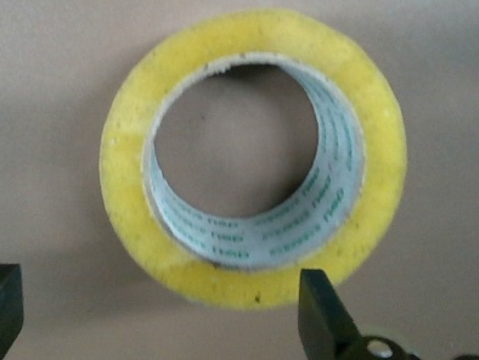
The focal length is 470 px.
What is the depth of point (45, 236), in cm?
21.7
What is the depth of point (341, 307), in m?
0.125
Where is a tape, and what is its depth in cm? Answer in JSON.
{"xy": [240, 263], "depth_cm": 17.9}
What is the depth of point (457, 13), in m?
0.209
